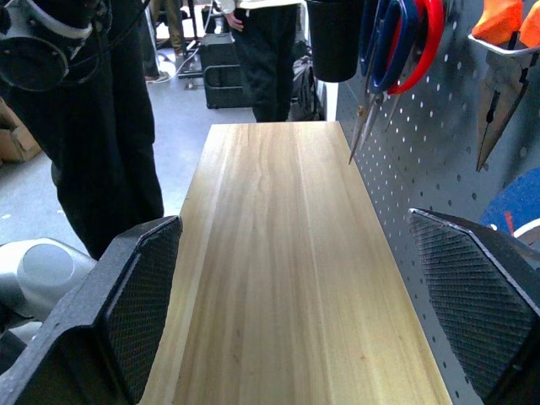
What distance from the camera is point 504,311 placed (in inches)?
2.49

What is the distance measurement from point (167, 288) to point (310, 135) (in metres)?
0.65

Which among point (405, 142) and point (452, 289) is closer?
point (452, 289)

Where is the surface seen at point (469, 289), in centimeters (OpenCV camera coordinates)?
(4.6, 2.0, 7.4)

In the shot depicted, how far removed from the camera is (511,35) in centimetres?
15.4

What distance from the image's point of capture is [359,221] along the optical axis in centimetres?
47.4

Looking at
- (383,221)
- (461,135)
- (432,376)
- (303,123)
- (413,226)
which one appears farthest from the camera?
(303,123)

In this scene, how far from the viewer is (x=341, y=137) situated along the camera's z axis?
694 millimetres

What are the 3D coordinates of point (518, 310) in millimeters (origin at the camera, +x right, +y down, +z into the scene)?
(46, 20, 60)

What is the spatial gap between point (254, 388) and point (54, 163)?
2.414 feet

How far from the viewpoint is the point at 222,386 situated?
294 millimetres

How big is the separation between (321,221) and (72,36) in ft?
1.21

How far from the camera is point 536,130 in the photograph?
0.17 metres

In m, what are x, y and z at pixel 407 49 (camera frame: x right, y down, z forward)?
(0.105, -0.113, 0.244)

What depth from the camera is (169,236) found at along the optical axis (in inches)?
3.65

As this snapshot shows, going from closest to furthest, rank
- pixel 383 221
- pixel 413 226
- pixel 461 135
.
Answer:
1. pixel 413 226
2. pixel 461 135
3. pixel 383 221

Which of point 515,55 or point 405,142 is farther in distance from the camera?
point 405,142

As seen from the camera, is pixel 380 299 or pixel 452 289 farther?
pixel 380 299

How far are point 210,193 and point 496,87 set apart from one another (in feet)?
1.41

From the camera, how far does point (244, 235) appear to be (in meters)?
0.46

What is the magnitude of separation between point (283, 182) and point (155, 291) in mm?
491

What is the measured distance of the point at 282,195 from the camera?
53.4 cm

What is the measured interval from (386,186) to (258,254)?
0.627 feet
